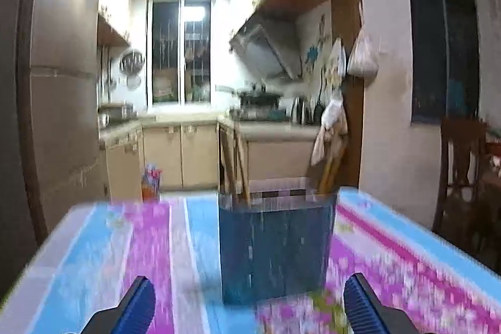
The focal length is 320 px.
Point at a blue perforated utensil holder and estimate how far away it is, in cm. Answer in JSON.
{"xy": [276, 241], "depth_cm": 36.4}
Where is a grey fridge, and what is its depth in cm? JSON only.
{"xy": [4, 152], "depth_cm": 71.2}
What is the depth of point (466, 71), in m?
1.802
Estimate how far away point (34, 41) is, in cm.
66.1
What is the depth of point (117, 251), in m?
0.523
